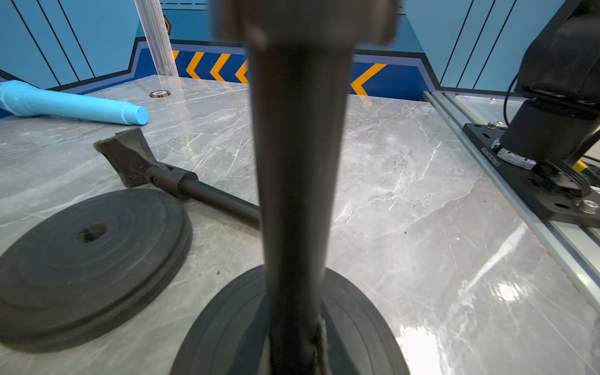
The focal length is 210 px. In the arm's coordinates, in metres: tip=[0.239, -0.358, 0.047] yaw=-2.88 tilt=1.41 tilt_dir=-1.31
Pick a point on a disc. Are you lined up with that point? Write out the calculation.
Disc: at (94, 262)
Spot straight below the gripper: (292, 339)
Error right in the picture ~ -0.120 m
Error up in the picture ~ 0.028 m
Picture right, in the arm's axes = (cos(yaw), sin(yaw)) = (cos(-2.88), sin(-2.88)) = (-0.966, -0.259)
Picture up, in the arm's axes = (-sin(yaw), cos(yaw)) = (0.259, -0.966)
Move = error right * picture right + error up * picture up = -0.120 * (-0.966, -0.259) + 0.028 * (0.259, -0.966) = (0.123, 0.004) m
New position = tip + move = (0.239, -0.358) + (0.123, 0.004) = (0.362, -0.354) m
Distance to move = sqrt(0.123**2 + 0.004**2) = 0.123 m
Lined up (within 0.02 m)? 0.123 >= 0.02, so no
